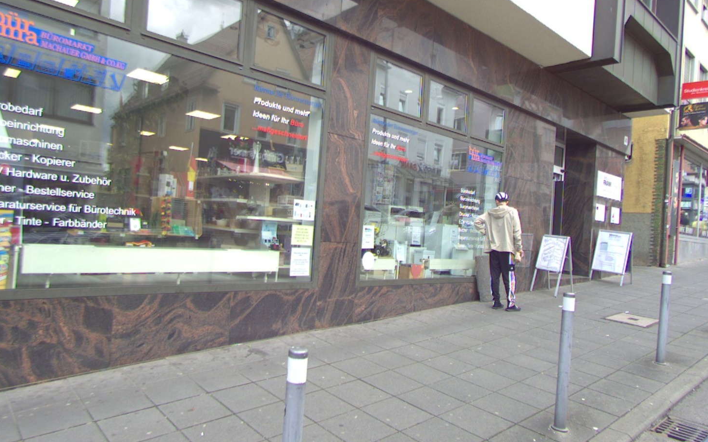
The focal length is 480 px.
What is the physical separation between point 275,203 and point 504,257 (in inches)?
138

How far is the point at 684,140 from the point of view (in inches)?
585

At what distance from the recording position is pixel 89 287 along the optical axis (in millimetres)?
3737

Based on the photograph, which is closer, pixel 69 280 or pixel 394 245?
pixel 69 280

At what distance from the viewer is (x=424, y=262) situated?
701cm

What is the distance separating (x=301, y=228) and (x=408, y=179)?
6590mm

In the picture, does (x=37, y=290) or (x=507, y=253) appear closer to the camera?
(x=37, y=290)

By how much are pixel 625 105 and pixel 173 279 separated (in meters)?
10.7

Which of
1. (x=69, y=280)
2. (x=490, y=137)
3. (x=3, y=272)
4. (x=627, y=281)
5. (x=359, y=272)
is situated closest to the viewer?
(x=3, y=272)

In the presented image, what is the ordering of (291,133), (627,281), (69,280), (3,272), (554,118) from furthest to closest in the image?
1. (627,281)
2. (554,118)
3. (291,133)
4. (69,280)
5. (3,272)

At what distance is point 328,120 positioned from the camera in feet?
17.9

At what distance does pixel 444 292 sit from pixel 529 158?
320cm

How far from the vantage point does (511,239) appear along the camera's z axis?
23.5 ft

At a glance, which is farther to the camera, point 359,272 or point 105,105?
point 359,272

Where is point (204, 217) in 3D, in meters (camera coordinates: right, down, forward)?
(-2.09, -0.05, 6.60)

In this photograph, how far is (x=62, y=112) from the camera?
425 inches

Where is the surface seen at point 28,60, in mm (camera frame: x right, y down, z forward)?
(-2407, -1140, 3369)

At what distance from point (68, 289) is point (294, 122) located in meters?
2.66

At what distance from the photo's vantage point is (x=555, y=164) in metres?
11.0

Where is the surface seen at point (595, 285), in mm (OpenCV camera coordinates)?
(4639, 1208, 9688)

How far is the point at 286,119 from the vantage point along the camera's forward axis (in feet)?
16.5

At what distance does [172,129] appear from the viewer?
12288 mm

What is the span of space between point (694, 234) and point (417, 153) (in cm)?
1091
